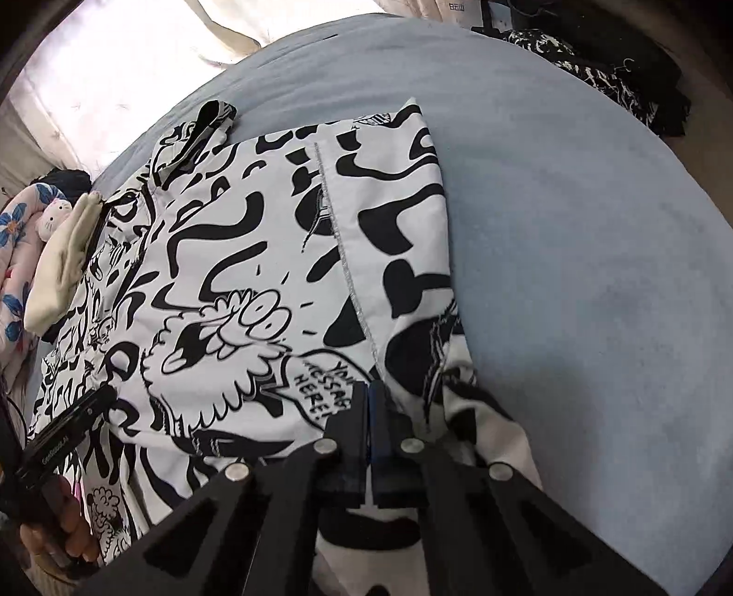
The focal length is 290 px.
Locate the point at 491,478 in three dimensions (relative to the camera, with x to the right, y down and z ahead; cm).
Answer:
(3.3, 4.6, 5.8)

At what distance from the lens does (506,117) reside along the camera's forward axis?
0.194 m

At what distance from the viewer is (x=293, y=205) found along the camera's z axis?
19.0 centimetres

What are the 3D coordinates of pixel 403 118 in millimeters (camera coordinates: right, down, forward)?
(29, -148, 201)

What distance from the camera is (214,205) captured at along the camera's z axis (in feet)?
0.742

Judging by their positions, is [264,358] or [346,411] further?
[264,358]

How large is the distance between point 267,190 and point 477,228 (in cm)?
16.1

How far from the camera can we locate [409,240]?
0.142 meters

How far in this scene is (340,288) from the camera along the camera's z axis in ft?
0.477

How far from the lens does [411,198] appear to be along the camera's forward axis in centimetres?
15.5

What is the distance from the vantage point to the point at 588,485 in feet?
0.228

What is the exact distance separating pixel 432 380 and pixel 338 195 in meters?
0.126

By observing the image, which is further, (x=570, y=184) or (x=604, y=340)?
(x=570, y=184)

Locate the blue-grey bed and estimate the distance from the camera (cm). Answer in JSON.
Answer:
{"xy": [577, 226], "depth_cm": 12.9}

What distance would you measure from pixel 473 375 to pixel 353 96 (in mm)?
323

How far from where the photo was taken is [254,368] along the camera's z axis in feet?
0.447

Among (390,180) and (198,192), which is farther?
(198,192)

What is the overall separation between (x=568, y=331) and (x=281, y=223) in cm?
18.4
